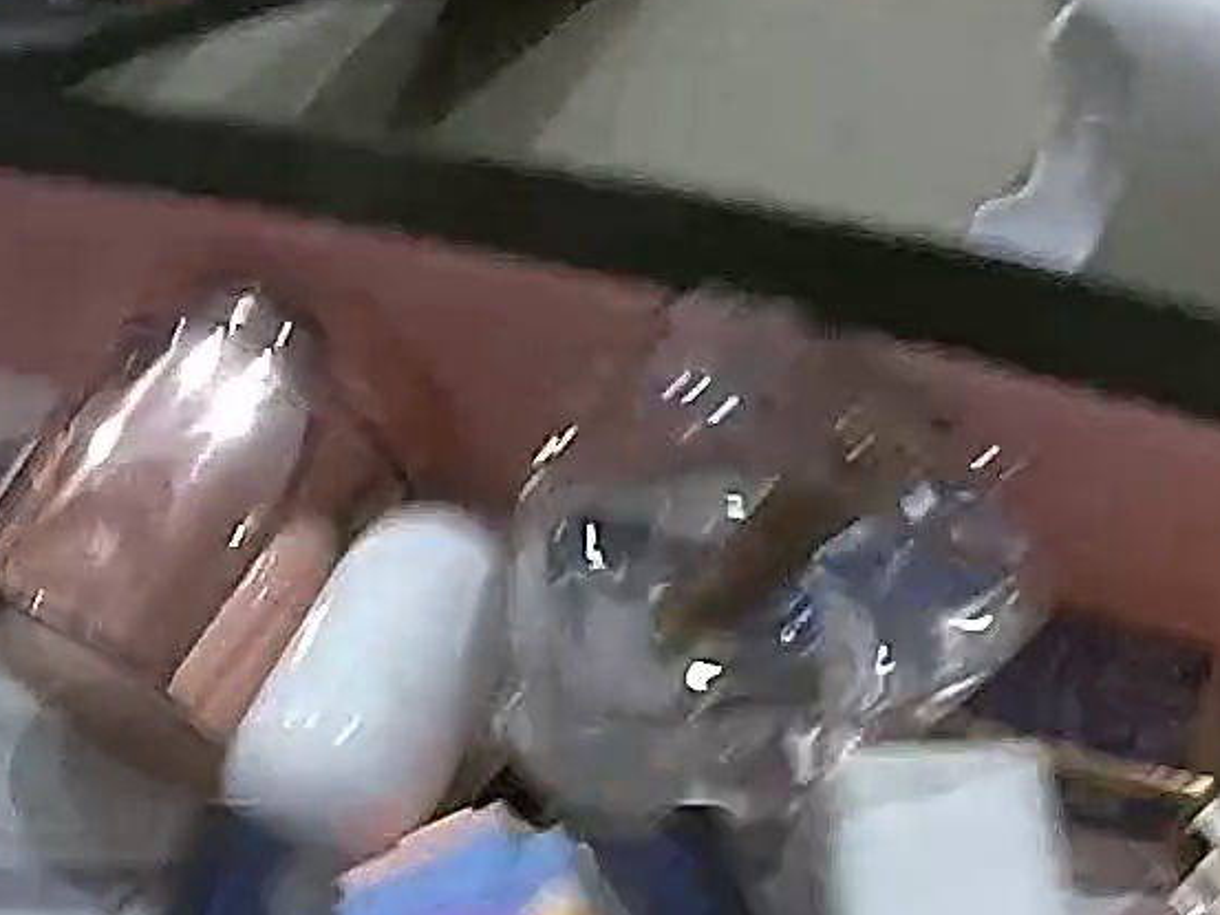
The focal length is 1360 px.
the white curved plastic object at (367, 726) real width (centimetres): 2.0
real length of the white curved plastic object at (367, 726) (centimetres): 3.7
